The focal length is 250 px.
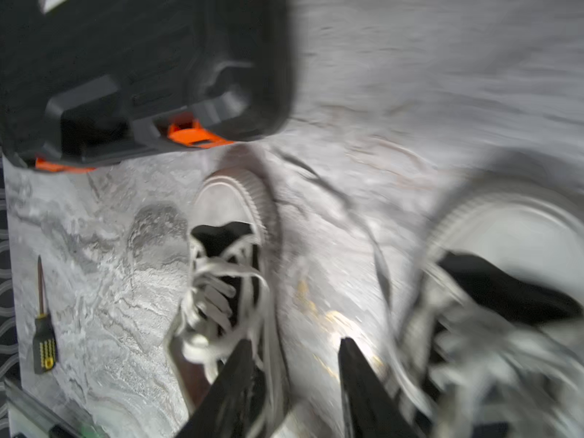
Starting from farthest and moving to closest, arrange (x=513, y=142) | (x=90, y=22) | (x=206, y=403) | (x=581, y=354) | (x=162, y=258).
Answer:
1. (x=162, y=258)
2. (x=90, y=22)
3. (x=513, y=142)
4. (x=581, y=354)
5. (x=206, y=403)

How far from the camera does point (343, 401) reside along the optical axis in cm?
9.1

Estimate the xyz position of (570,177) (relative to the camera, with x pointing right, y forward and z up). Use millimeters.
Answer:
(180, 153, 25)

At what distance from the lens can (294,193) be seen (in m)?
0.23

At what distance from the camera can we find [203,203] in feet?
0.75

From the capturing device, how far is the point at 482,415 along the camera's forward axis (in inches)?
4.52

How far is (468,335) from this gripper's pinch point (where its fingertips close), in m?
0.09

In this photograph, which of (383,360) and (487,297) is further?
(383,360)

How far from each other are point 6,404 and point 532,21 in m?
0.98

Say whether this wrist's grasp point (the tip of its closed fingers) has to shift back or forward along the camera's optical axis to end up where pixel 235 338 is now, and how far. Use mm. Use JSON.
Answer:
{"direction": "forward", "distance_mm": 81}

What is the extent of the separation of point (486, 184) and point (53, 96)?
38.1 centimetres

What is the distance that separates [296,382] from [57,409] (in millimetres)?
507

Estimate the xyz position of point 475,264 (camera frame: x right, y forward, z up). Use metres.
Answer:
(0.109, 0.143, -0.025)

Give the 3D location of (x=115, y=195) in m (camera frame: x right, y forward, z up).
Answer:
(-0.235, 0.332, 0.030)

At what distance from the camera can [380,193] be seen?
0.20 meters

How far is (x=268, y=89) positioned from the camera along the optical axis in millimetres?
179

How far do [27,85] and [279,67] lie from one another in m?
0.26

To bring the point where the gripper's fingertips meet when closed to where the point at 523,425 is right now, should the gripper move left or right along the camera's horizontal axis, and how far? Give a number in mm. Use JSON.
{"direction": "right", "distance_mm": 102}

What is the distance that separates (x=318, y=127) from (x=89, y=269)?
1.271ft

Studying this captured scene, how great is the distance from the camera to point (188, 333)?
0.566 feet

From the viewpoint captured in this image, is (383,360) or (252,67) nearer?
(252,67)

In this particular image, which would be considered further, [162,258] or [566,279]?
[162,258]

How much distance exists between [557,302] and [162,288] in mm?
356

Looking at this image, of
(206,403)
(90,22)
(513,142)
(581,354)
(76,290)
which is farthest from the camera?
(76,290)

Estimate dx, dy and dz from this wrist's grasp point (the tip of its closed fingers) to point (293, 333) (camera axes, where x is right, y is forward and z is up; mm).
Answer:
(-1, 148, -57)

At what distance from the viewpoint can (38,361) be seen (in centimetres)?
42.5

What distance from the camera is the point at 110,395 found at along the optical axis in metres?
0.38
